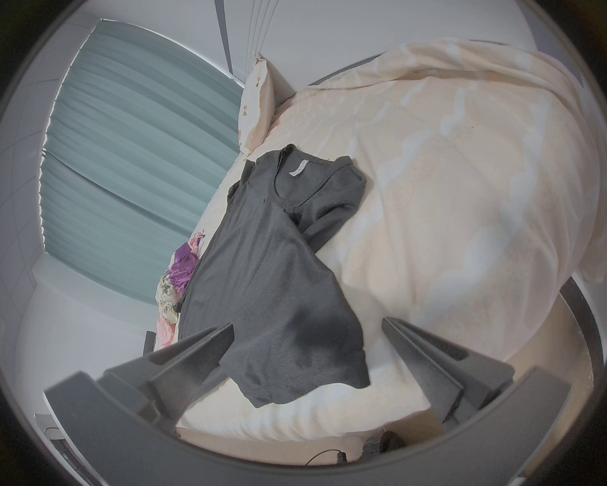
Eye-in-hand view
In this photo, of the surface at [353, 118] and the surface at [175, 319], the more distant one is the surface at [175, 319].
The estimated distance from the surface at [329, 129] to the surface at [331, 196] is 15.8 centimetres.
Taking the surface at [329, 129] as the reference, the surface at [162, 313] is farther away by 28.5 centimetres.
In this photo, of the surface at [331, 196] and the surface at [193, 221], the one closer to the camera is the surface at [331, 196].
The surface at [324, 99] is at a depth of 30.9 centimetres.
